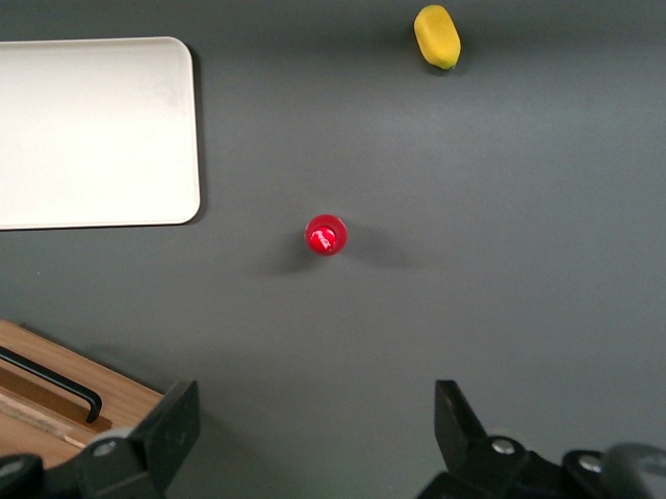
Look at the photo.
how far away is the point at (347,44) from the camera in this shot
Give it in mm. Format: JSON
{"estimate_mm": 575}
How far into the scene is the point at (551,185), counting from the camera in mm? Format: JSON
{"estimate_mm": 596}
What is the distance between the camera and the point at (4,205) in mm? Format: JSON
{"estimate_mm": 589}
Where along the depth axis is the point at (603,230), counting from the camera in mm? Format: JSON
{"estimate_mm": 602}
